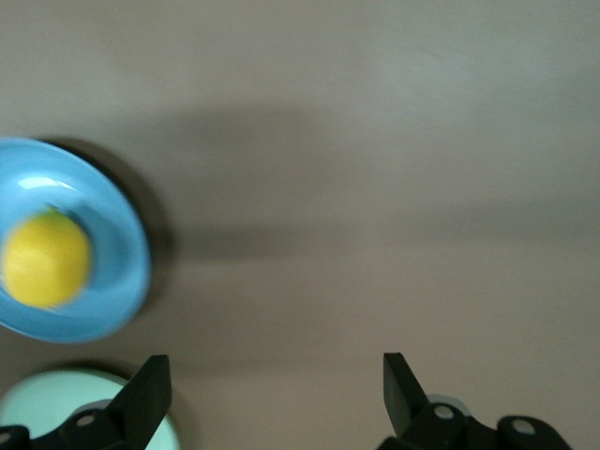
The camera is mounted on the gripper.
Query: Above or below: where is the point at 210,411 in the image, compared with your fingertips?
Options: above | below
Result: below
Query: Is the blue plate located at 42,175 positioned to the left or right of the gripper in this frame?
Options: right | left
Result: left
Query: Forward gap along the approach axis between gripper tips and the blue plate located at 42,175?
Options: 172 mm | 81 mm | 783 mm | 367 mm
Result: 172 mm
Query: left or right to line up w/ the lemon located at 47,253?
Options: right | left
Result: left
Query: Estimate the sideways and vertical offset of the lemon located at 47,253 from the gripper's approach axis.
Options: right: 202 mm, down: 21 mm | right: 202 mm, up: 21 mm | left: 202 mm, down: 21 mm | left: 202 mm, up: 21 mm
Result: left: 202 mm, up: 21 mm
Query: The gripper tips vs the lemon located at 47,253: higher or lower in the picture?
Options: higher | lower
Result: lower
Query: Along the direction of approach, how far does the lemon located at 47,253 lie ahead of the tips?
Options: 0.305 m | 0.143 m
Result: 0.143 m
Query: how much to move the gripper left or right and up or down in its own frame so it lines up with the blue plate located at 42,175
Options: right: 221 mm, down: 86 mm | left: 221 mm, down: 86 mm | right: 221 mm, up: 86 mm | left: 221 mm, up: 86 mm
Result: left: 221 mm, up: 86 mm
